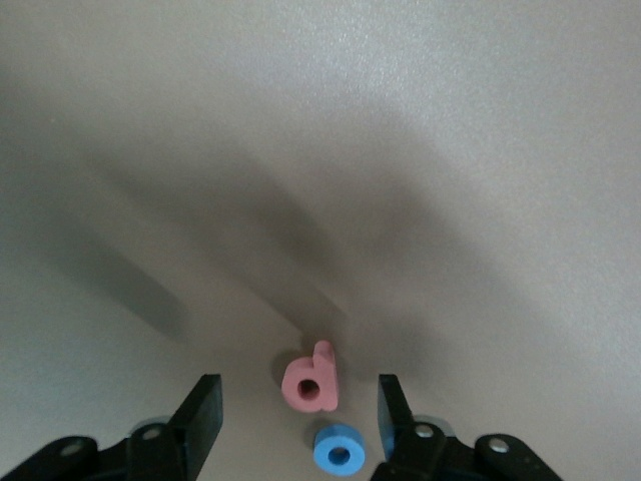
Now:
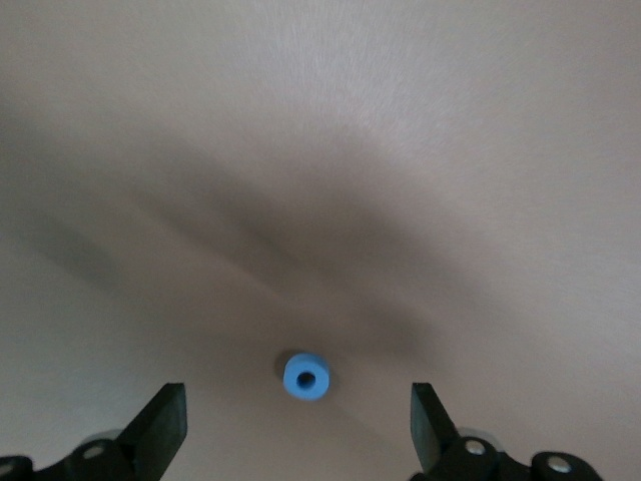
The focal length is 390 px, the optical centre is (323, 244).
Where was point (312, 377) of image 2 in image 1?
[347, 453]
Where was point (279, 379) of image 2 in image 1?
[308, 448]
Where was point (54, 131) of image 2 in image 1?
[83, 156]
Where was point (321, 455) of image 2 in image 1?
out of view
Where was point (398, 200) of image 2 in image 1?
[474, 276]
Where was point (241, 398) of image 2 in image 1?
[263, 463]
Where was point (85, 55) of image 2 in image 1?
[129, 72]
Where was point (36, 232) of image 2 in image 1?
[52, 265]
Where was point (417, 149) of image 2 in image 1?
[506, 222]
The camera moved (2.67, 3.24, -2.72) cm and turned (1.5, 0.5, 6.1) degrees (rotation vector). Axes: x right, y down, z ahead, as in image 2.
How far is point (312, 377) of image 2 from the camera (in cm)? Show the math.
Match in image 1: (347, 453)
Lens distortion: small
Corrected for the turn = (347, 453) rotated by (-1.5, -0.5, -6.1) degrees = (367, 463)
Parallax in y = 463 - 377 = 86 px
Pixels from centre = 463 - 244 = 219 px
Depth = (focal length * move down - pixels from centre * move ahead) / parallax = (390 * 3.24 - 219 * (-2.72)) / 86 = (1263.6 - (-595.68)) / 86 = 1859.28 / 86 = 21.6 cm
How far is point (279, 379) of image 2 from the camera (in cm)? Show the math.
Match in image 1: (308, 448)
Lens distortion: small
Corrected for the turn = (308, 448) rotated by (-1.5, -0.5, -6.1) degrees = (327, 462)
Parallax in y = 462 - 379 = 83 px
Pixels from centre = 462 - 244 = 218 px
Depth = (focal length * move down - pixels from centre * move ahead) / parallax = (390 * 3.24 - 218 * (-2.72)) / 83 = (1263.6 - (-592.96)) / 83 = 1856.56 / 83 = 22.4 cm
